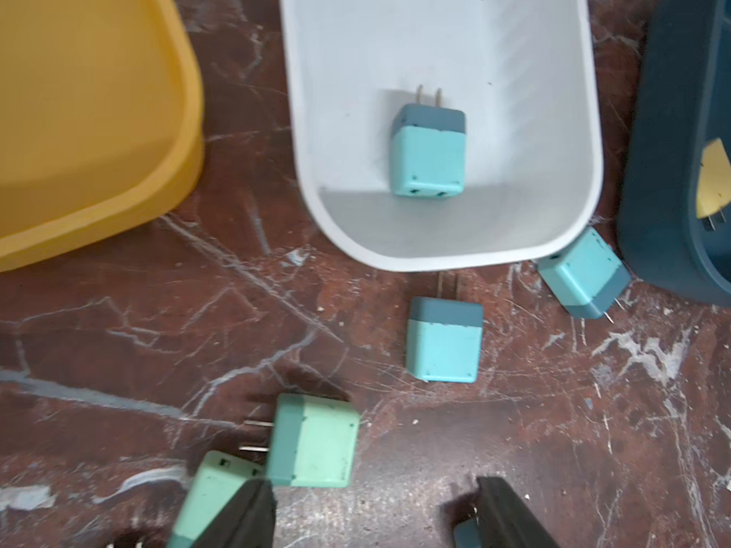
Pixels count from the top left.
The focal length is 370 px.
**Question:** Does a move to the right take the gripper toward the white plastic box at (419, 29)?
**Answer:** yes

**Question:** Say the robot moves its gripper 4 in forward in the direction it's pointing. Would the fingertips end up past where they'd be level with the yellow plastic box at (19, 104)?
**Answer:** no

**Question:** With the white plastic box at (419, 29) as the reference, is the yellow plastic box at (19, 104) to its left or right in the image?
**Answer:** left

